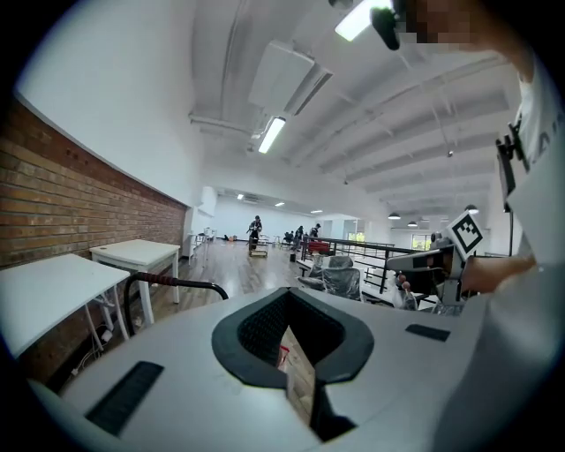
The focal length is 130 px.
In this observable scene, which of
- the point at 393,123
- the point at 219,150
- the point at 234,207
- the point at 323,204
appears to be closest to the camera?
the point at 393,123

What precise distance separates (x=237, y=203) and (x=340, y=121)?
4813mm

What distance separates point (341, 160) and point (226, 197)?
4.697 metres

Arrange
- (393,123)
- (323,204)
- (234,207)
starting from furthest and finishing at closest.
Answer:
(234,207), (323,204), (393,123)

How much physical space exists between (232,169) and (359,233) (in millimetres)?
4889

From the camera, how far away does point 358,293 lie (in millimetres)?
1458

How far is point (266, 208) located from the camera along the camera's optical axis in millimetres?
5787

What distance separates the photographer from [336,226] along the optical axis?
4.828 metres

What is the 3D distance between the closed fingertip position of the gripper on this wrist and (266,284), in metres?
2.601

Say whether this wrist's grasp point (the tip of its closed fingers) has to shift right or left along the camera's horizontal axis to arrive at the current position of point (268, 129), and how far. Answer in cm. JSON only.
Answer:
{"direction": "left", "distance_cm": 28.6}

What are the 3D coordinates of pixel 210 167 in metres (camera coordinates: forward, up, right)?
(3.264, 1.615, -2.065)

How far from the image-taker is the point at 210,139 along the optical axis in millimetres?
2702

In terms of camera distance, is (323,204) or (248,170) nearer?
(248,170)

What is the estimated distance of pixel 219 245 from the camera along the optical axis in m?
5.565

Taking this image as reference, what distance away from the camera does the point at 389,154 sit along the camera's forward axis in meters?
2.949

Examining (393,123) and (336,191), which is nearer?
(393,123)

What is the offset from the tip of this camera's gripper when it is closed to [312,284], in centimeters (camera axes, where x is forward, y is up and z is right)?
(195.2, -92.8, 45.5)

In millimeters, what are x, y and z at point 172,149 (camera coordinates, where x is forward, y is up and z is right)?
(1420, 1084, -1605)

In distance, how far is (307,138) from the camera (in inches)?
114.72

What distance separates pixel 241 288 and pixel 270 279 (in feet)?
2.498

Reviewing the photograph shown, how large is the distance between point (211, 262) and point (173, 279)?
321.6 centimetres

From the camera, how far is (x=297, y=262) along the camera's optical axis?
4399 mm

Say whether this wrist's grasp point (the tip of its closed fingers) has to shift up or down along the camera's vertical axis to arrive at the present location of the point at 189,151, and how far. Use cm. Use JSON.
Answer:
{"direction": "up", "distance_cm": 146.5}

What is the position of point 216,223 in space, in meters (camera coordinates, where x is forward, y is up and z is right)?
(5.368, 0.060, -2.924)

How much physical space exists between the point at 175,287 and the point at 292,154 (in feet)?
13.334

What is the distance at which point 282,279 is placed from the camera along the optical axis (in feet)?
9.347
